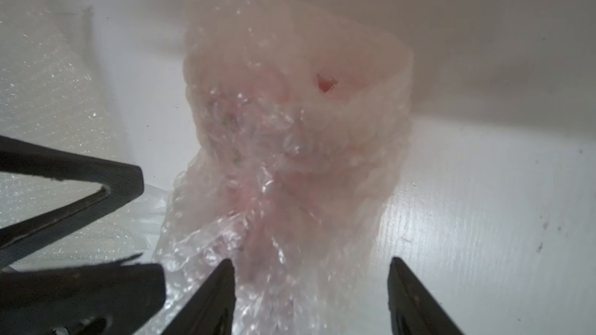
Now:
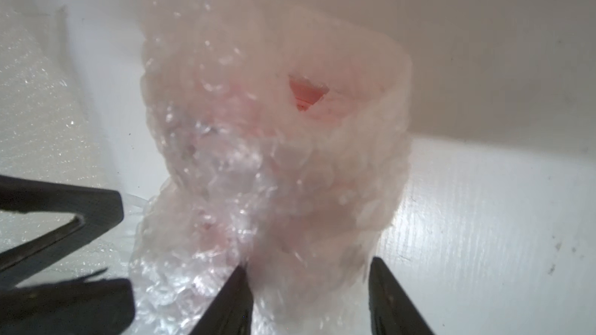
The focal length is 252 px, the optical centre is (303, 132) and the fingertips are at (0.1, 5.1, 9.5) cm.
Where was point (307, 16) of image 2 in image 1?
[320, 16]
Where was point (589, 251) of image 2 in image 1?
[573, 230]
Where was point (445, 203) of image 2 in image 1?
[442, 186]
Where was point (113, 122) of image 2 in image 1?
[133, 114]
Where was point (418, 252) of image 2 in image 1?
[418, 234]
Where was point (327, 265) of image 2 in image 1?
[337, 224]
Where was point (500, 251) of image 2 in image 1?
[493, 231]
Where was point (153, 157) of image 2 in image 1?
[169, 148]
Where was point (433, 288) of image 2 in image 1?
[432, 268]
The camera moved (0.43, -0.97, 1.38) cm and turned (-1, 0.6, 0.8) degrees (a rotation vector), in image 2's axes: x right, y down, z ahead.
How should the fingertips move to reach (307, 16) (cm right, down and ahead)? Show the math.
Same point in image 1: (320, 16)
Lens distortion: small
Without the rotation = (320, 16) rotated by (1, -0.6, -0.8) degrees = (316, 10)
Disparity in x = 316 − 307 = 9 px, too small to triangulate
Estimated depth ≈ 14.2 cm
Right of the camera ≈ 0.2 cm
Down from the camera ≈ -6.1 cm
From the fingertips = (right, down, depth) − fingertips = (0.2, -6.1, 14.2) − (0.1, 5.1, 9.5) = (0.1, -11.2, 4.7) cm
Between the fingers? no
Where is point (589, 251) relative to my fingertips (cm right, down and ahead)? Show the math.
Same point in image 1: (573, 230)
Lens distortion: small
Without the rotation = (573, 230) rotated by (1, -0.6, -0.8) degrees = (567, 220)
Disparity in y = 220 − 251 = -31 px
Pixels from centre = 220 − 132 = 88 px
Depth = (focal length × move down − pixels from centre × move ahead) ÷ disparity = (252 × (-0.97) − 88 × 1.38) ÷ (-31) = (-244.44 − 121.44) ÷ (-31) = -365.88 ÷ (-31) = 11.8 cm
Right of the camera ≈ 13.4 cm
Down from the camera ≈ 5.3 cm
From the fingertips = (right, down, depth) − fingertips = (13.4, 5.3, 11.8) − (0.1, 5.1, 9.5) = (13.3, 0.2, 2.3) cm
Between the fingers? no
